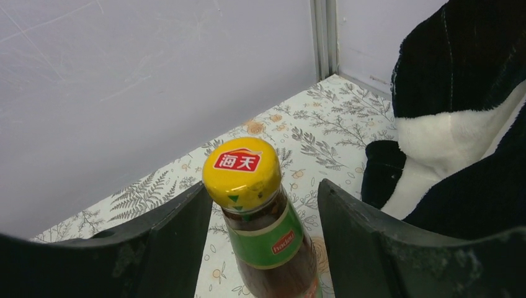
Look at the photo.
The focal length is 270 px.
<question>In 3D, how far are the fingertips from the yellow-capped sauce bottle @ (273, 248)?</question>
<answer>roughly 3.6 centimetres</answer>
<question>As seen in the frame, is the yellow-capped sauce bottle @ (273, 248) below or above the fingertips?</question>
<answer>below</answer>
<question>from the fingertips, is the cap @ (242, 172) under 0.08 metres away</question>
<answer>yes</answer>
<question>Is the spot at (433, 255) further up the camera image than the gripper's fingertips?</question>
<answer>no</answer>
